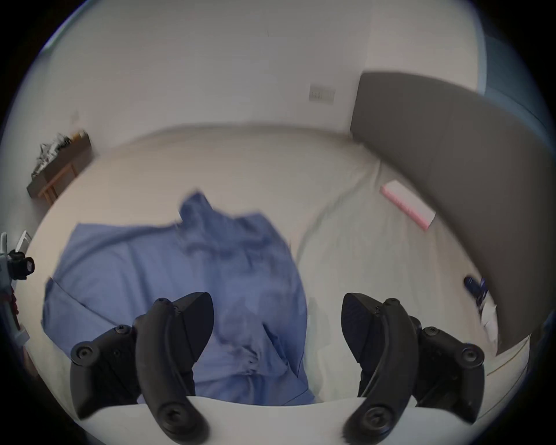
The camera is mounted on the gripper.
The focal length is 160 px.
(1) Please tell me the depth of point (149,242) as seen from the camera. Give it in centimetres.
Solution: Its depth is about 28.6 cm.
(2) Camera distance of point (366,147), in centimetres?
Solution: It's 84.7 cm away.
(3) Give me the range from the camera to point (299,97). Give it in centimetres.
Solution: Point (299,97) sits about 87.9 cm away.
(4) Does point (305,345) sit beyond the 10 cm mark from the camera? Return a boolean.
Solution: true
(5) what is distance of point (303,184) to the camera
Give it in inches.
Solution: Somewhere near 18.2 in.
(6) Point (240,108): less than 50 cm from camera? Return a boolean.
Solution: false
